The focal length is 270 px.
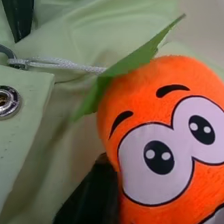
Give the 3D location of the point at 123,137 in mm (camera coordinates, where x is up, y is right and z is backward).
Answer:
(-7, 3, -73)

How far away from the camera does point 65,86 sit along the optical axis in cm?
11.5

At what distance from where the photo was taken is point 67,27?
0.12m

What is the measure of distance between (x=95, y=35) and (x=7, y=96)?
2.08 inches

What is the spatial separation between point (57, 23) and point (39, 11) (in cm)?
1.7

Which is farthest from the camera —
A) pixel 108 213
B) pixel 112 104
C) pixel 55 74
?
pixel 55 74

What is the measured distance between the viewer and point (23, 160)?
0.08 m

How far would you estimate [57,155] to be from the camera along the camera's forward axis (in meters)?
0.10

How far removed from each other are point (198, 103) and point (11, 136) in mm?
58

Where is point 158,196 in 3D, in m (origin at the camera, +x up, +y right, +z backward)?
(-0.021, 0.012, -0.066)

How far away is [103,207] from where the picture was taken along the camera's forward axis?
0.06 m

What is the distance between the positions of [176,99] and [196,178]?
0.02 meters

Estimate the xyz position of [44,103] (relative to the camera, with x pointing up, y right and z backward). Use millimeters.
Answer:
(3, -22, -94)

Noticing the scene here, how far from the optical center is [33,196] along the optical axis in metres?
0.09

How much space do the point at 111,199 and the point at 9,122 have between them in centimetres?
4.5

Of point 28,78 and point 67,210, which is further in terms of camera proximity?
point 28,78

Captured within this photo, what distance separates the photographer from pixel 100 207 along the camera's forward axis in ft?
0.20

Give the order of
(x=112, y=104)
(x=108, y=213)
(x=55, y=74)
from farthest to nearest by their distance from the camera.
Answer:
(x=55, y=74) → (x=112, y=104) → (x=108, y=213)

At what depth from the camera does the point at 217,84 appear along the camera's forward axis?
0.08 metres

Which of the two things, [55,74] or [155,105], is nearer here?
[155,105]

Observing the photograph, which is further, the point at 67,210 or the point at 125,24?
the point at 125,24

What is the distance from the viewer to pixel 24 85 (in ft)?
0.32

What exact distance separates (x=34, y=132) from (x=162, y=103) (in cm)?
4.2
